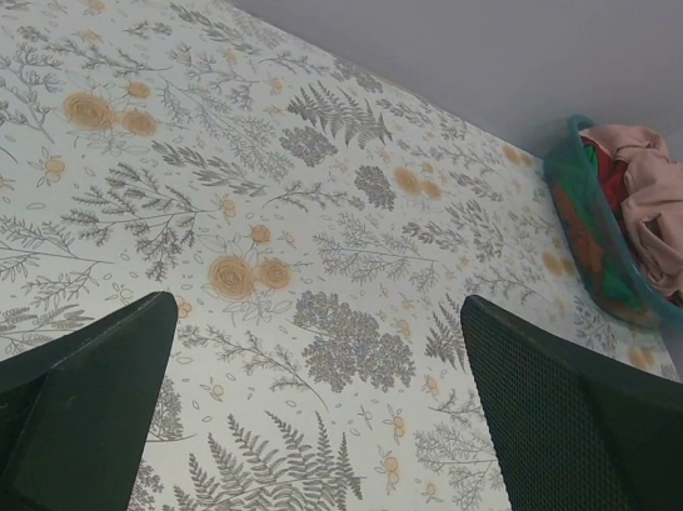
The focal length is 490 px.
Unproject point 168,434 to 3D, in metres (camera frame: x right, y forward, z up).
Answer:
(-0.112, 0.313, -0.116)

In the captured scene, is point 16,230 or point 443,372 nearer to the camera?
point 16,230

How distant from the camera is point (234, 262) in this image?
0.41m

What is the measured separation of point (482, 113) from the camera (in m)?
0.81

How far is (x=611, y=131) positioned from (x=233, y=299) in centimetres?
68.4

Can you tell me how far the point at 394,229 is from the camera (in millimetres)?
544

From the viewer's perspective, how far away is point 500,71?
740 millimetres

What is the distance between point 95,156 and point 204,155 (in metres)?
0.10

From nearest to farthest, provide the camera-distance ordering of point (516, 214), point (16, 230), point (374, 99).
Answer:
point (16, 230), point (374, 99), point (516, 214)

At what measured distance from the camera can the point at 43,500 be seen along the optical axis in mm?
79

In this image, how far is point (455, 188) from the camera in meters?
0.66

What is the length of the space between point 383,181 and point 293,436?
31.8cm

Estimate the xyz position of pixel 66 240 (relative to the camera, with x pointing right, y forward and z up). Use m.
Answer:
(-0.192, 0.333, 0.010)

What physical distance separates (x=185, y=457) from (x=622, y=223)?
660 millimetres

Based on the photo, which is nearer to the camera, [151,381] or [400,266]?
[151,381]

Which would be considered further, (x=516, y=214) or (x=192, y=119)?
(x=516, y=214)

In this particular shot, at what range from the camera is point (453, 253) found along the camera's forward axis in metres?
0.59

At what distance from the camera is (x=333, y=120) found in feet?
1.89

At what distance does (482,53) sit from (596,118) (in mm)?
272

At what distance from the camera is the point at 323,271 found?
45.5 centimetres

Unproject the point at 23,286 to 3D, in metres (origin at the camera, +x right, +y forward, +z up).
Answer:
(-0.204, 0.304, -0.020)

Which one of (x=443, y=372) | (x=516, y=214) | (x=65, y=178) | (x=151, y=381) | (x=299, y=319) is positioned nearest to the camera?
(x=151, y=381)

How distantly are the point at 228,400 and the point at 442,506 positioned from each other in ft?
0.66
